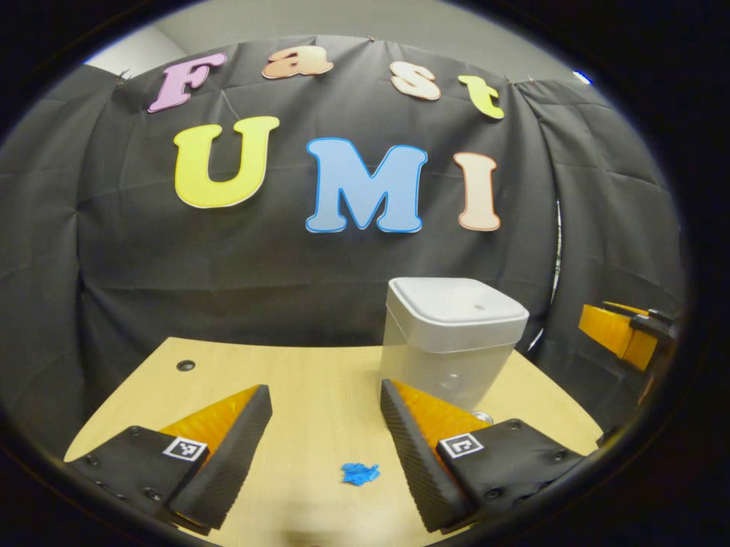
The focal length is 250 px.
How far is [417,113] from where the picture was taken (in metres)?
0.718

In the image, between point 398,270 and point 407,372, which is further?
point 398,270

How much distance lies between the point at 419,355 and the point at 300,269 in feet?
1.629

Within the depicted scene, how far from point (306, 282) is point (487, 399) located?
2.097 ft

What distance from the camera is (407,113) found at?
0.710 m

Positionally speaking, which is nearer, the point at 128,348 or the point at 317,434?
the point at 317,434

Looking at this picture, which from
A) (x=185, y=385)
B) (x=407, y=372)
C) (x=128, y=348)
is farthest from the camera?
(x=128, y=348)

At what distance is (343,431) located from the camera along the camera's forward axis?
1.250ft

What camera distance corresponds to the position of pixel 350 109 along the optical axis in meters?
0.655

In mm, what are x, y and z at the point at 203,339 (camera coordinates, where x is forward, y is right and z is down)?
(667, -542, 261)

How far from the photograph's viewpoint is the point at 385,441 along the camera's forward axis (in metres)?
0.361

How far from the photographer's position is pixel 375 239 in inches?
29.96

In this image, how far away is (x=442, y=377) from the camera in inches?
13.33

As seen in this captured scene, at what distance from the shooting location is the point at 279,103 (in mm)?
587

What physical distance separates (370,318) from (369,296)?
3.53 inches

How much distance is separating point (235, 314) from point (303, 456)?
544 mm

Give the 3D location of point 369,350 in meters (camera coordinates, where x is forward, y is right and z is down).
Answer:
(0.714, 0.021, 0.267)

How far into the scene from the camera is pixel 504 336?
33.2 centimetres

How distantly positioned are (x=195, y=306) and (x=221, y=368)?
266 mm

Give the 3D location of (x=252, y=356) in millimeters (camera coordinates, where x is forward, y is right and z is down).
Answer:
(608, -315, 275)

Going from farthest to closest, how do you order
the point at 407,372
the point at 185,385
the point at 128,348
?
the point at 128,348 > the point at 185,385 > the point at 407,372

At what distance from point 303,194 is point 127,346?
962mm
